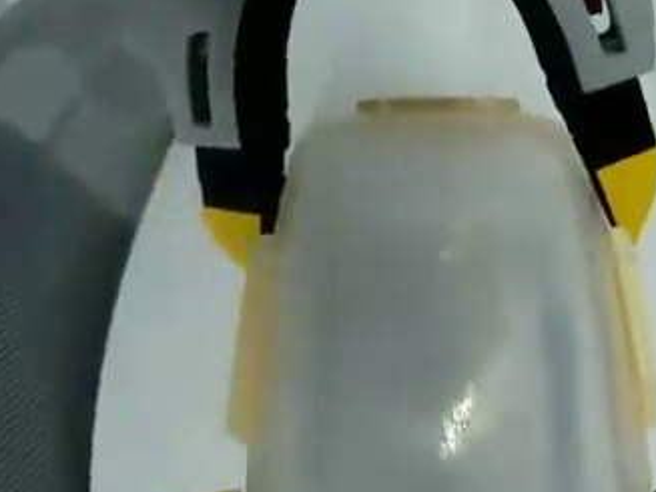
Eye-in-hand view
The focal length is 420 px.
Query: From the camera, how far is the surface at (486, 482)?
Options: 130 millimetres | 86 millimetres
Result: 130 millimetres
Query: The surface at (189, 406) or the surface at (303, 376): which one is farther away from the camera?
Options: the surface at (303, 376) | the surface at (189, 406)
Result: the surface at (189, 406)
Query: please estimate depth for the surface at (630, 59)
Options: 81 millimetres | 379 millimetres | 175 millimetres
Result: 81 millimetres
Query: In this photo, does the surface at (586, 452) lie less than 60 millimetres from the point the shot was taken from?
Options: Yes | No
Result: No
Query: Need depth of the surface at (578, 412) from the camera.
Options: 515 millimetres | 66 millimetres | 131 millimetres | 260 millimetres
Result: 131 millimetres
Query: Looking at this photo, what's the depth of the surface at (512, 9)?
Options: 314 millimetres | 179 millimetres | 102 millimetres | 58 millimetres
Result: 314 millimetres
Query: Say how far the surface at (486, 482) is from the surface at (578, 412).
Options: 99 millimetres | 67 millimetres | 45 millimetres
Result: 45 millimetres
